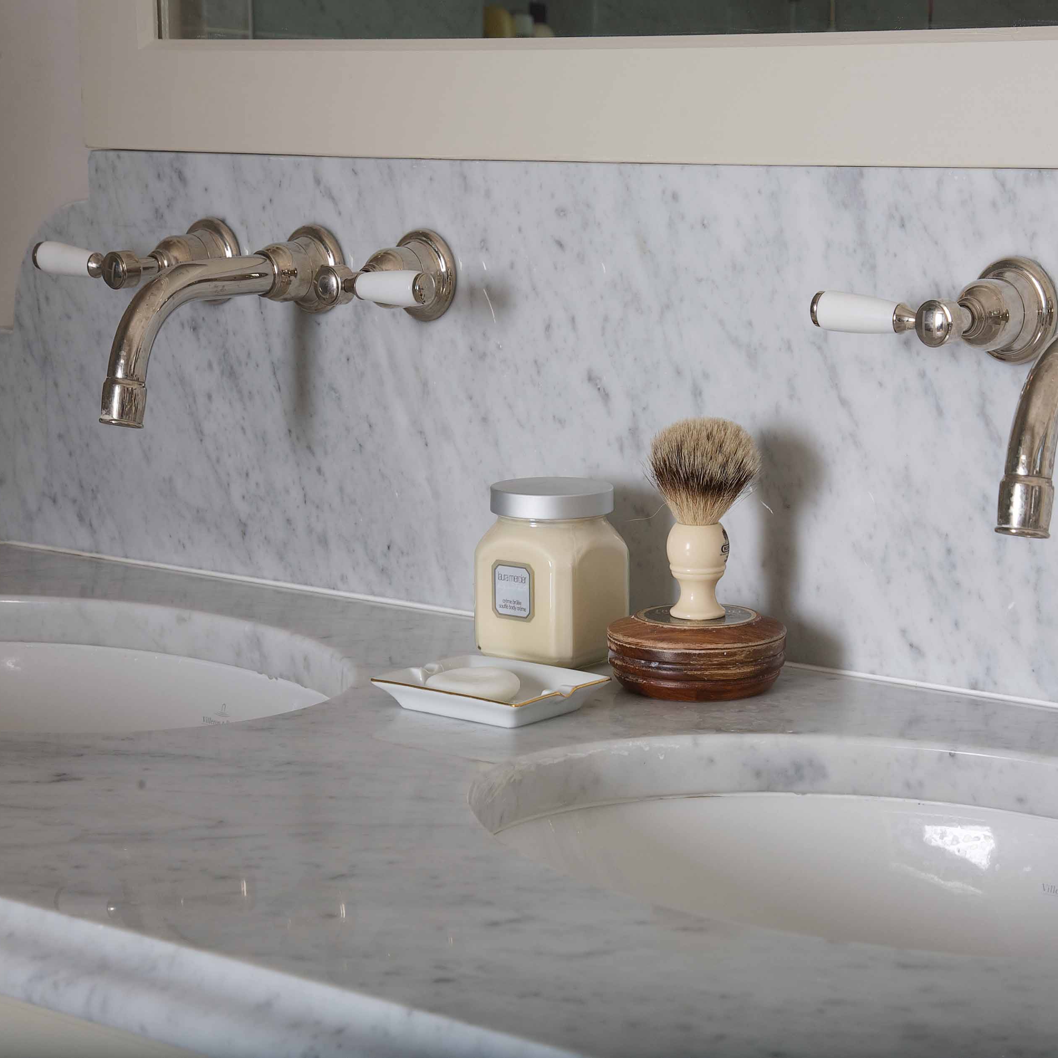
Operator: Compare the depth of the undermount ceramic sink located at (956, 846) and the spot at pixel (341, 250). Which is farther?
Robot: the spot at pixel (341, 250)
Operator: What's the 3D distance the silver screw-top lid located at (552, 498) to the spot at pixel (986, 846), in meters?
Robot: ~0.297 m
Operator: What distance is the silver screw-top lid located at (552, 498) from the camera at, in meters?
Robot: ~1.297 m
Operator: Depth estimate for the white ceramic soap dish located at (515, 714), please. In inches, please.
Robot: ~48.6 in
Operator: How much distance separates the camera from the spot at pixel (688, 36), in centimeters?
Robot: ~132.3 cm
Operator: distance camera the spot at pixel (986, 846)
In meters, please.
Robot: ~1.192 m
